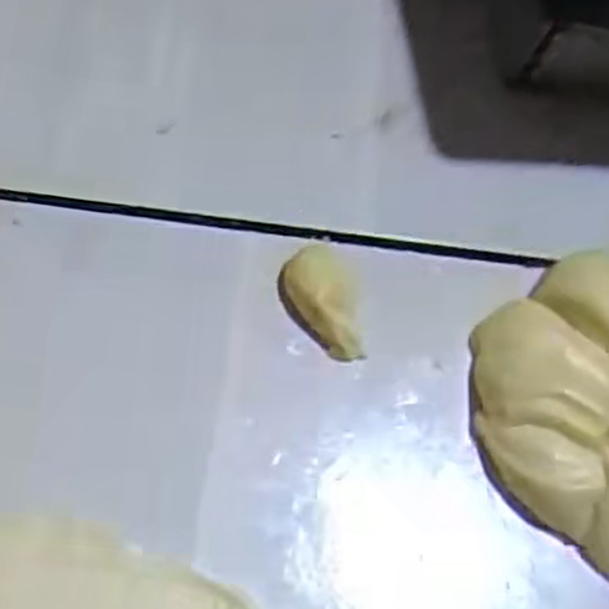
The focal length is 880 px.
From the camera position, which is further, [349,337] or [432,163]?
[432,163]

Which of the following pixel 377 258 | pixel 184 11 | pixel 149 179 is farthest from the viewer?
pixel 149 179

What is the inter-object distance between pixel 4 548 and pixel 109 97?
0.24 m

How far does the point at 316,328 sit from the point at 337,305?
0.01m

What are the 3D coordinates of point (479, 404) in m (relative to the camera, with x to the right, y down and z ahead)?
(0.075, 0.042, 0.434)

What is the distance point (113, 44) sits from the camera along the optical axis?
43.5 centimetres

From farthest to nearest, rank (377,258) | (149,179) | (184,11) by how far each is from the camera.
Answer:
(149,179)
(377,258)
(184,11)

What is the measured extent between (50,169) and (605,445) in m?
0.32

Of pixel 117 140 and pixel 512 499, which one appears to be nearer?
pixel 512 499

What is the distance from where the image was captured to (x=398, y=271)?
457mm

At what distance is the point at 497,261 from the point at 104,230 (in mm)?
200

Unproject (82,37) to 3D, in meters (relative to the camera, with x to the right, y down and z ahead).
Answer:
(-0.115, -0.140, 0.436)

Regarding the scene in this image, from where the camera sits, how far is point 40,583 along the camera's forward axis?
352 millimetres

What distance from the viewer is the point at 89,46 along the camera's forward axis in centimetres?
43.8

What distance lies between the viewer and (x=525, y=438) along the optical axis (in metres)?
0.42

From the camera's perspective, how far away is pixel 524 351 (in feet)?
1.44

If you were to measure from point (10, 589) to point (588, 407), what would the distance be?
0.26m

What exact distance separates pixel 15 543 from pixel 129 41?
0.24 m

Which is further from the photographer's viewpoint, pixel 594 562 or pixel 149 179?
pixel 149 179

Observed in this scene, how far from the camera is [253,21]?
0.42 m

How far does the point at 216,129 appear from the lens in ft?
1.55

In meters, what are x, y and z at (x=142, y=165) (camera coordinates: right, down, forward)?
(-0.094, -0.081, 0.498)

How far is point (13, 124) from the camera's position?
19.15 inches
